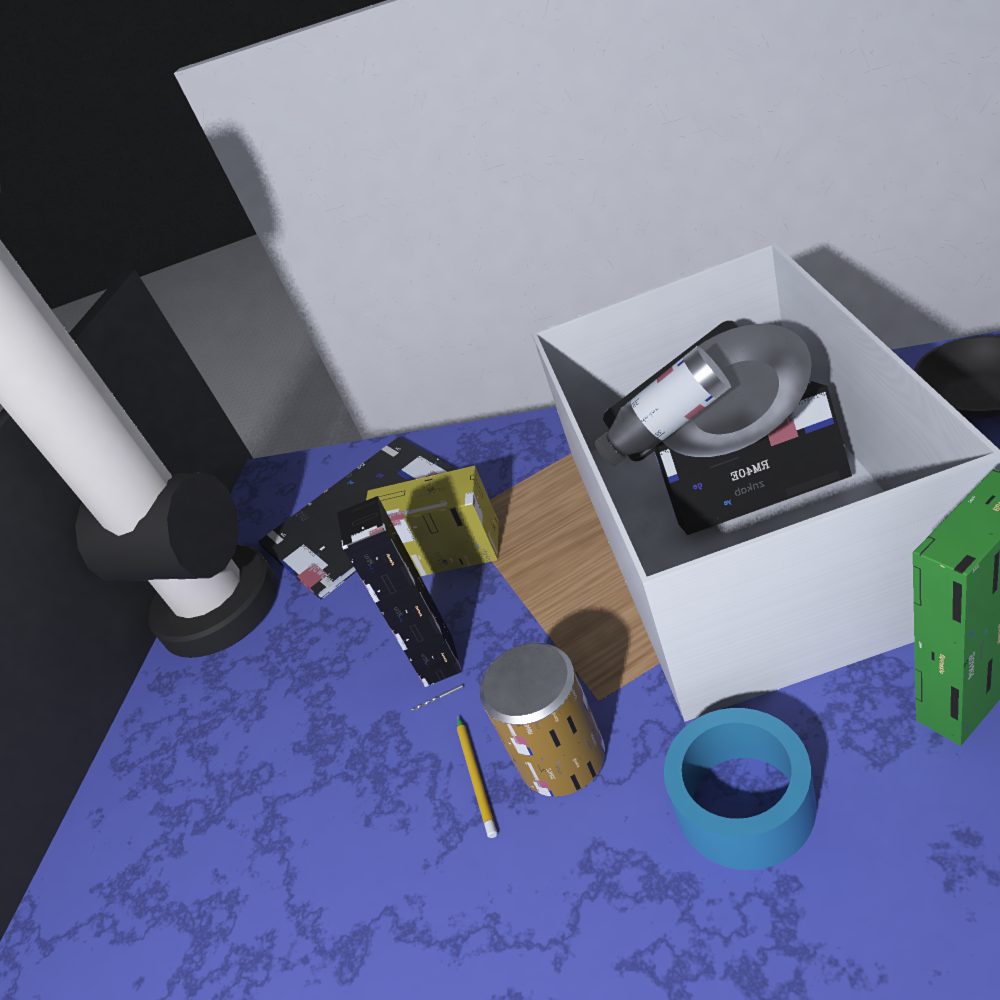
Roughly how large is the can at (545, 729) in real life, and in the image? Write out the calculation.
Physical span ≈ 12.5 cm
Endpoints: (512, 648), (572, 793)
Span in pixels = sqrt((572 - 512)^2 + (793 - 648)^2) = 157 px
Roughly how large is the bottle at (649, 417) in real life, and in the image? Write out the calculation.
Physical span ≈ 13.0 cm
Endpoints: (602, 456), (716, 364)
Span in pixels = sqrt((716 - 602)^2 + (456 - 364)^2) = 146 px
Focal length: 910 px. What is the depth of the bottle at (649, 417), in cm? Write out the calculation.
Distance from the camera = focal length * physical span / span in pixels = 910 * 13.0 / 146 = 81.0 cm
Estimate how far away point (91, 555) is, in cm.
91.7
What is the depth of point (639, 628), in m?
0.821
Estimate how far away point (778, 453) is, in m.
0.846
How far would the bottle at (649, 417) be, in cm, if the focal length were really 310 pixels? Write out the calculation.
Distance from the camera = focal length * physical span / span in pixels = 310 * 13.0 / 146 = 27.6 cm
